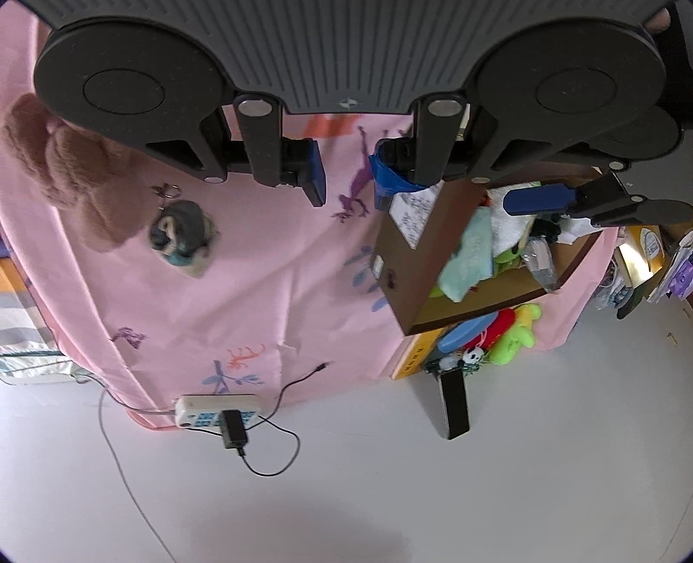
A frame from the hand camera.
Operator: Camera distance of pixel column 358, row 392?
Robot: 0.73m
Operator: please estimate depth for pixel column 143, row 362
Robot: 0.39m
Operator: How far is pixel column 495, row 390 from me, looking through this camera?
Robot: 0.78m
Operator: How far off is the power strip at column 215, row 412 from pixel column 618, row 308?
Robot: 1.26m
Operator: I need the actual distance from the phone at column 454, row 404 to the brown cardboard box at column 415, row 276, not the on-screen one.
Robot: 0.50m
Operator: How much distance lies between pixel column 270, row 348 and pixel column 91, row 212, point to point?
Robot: 0.35m
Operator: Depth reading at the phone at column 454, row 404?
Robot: 0.69m
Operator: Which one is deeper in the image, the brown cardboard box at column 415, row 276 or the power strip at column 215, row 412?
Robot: the power strip
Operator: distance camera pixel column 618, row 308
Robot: 0.85m
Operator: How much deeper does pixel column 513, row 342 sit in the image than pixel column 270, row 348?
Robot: 0.27m
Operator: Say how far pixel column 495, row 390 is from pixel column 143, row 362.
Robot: 0.82m
